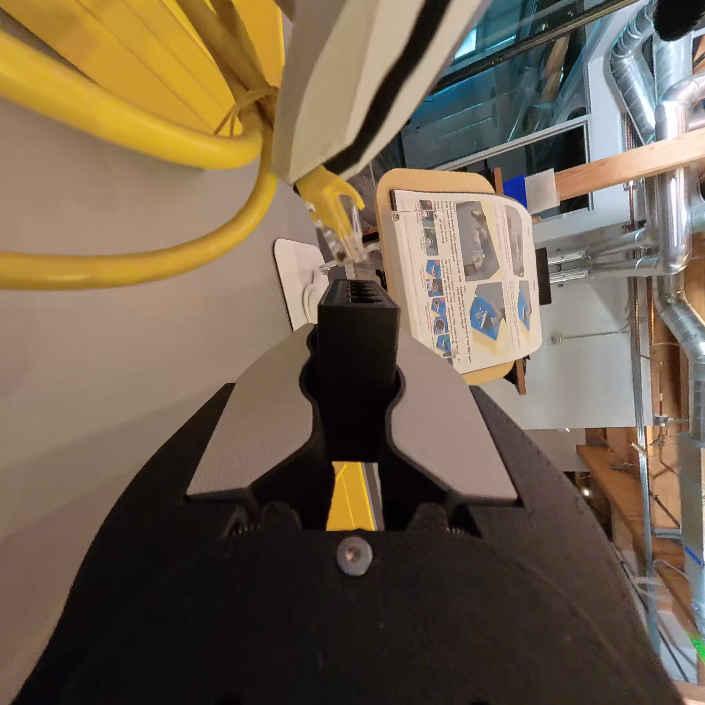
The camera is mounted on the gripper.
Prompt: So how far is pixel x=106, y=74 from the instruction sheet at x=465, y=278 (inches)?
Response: 17.9 inches

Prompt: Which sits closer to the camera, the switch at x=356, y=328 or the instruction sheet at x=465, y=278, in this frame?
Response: the switch

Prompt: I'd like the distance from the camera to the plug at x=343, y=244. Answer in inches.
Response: 3.7 inches

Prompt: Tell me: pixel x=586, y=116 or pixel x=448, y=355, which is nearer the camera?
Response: pixel x=448, y=355

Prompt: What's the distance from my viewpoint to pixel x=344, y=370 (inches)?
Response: 3.5 inches

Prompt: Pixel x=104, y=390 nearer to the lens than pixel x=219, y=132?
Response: yes

